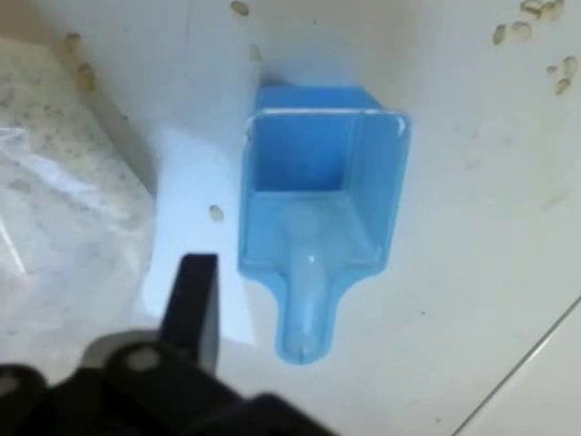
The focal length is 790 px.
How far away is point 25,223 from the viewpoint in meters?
0.308

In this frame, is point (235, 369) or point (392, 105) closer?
point (392, 105)

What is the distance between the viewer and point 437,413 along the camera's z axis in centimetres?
46.3

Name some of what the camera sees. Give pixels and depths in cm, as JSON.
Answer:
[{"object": "blue measuring cup", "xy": [327, 154], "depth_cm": 34.2}]

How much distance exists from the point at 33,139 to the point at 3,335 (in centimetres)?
10.5

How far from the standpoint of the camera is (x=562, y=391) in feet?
1.521

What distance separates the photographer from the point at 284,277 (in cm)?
32.9

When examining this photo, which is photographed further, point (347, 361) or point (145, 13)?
point (347, 361)

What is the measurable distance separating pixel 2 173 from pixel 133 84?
2.44 inches

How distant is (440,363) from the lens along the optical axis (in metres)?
0.437

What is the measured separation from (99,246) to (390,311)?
0.519 feet

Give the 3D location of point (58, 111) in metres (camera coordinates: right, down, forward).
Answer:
(-0.087, -0.040, 0.292)

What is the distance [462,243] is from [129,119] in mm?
172

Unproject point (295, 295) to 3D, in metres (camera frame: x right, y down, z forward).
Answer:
(0.002, 0.032, 0.329)

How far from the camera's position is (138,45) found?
1.002 ft

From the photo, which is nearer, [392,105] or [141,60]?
[141,60]

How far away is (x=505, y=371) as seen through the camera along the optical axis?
17.63 inches

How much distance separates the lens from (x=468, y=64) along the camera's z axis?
32.9cm
